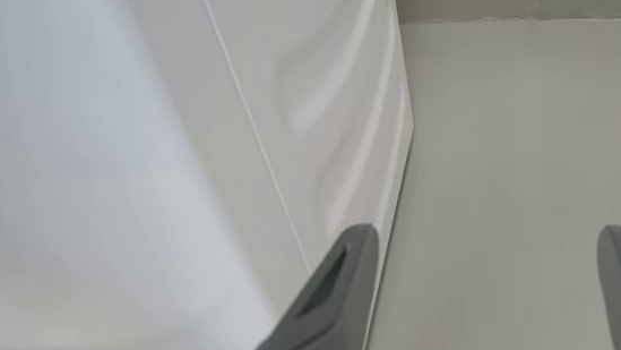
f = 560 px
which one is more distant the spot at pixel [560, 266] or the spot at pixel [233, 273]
The spot at pixel [560, 266]
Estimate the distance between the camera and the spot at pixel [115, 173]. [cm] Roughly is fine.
28 cm
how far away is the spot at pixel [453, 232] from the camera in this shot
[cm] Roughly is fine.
60 cm
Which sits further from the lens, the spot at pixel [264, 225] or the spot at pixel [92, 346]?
The spot at pixel [92, 346]
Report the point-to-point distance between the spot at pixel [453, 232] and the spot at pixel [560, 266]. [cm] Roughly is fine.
12 cm
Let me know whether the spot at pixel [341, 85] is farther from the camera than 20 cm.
Yes
